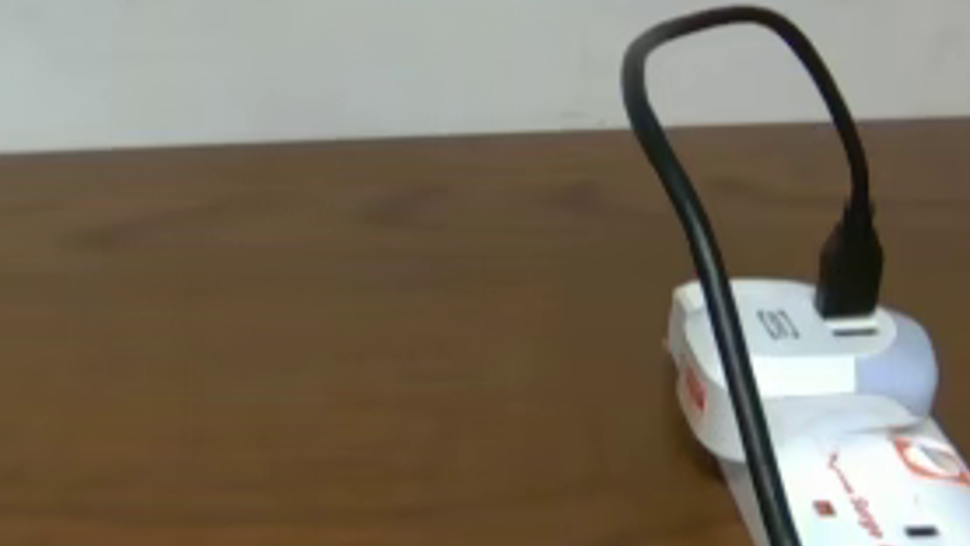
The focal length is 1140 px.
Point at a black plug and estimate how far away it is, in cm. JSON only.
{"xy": [852, 243], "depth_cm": 32.9}
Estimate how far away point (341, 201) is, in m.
0.555
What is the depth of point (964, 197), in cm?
51.9
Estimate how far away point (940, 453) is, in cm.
32.1
